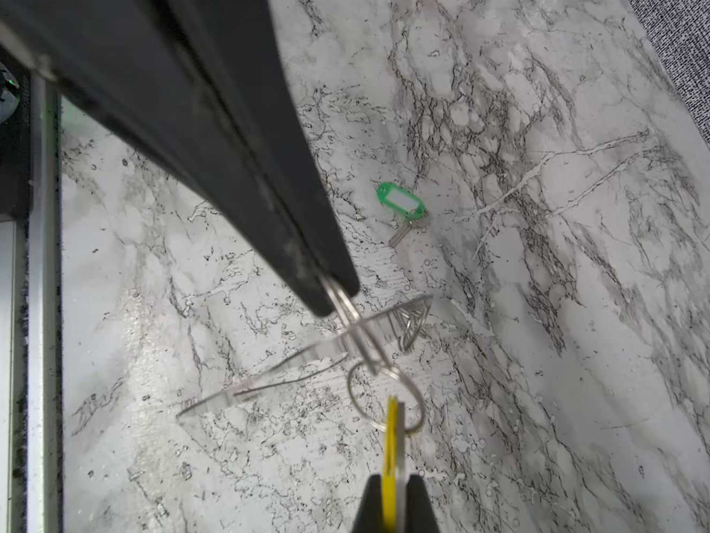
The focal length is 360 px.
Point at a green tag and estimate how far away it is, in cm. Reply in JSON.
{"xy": [399, 199], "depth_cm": 34.2}
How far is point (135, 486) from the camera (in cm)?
23.7
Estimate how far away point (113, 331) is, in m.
0.261
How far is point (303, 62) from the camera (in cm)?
37.3
